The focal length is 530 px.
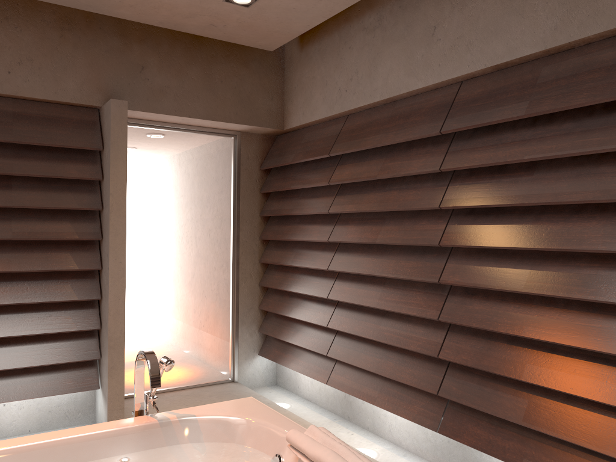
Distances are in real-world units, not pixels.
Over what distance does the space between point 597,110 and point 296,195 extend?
2276 millimetres

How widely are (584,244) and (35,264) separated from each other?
293cm

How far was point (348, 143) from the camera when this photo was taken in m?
3.39

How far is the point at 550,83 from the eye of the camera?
2.26 metres

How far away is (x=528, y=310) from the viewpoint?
2.33 meters

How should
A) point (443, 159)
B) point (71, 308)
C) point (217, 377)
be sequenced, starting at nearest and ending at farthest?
point (443, 159)
point (71, 308)
point (217, 377)

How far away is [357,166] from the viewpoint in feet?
11.0

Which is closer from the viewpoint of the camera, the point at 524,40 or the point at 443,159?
the point at 524,40

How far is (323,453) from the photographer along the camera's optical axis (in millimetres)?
1557

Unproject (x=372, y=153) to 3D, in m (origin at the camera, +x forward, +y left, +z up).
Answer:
(3.30, -0.40, 0.48)

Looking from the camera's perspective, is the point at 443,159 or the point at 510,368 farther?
the point at 443,159

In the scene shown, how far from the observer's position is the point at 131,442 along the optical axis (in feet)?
6.22

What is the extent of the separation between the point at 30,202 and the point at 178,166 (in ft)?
3.68

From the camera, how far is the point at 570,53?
227cm

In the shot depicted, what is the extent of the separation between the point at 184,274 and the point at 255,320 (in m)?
0.72

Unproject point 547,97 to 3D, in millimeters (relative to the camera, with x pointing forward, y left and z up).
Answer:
(2234, -1004, 558)

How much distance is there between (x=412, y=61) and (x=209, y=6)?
47.5 inches

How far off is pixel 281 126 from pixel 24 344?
7.63 feet

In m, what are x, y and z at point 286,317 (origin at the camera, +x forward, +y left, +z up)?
(4.13, 0.17, -0.67)

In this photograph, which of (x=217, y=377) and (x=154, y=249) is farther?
(x=217, y=377)

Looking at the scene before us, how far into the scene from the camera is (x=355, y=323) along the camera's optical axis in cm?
332

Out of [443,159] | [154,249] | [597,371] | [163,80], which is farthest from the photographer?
[154,249]

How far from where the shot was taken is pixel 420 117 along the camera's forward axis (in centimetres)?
291
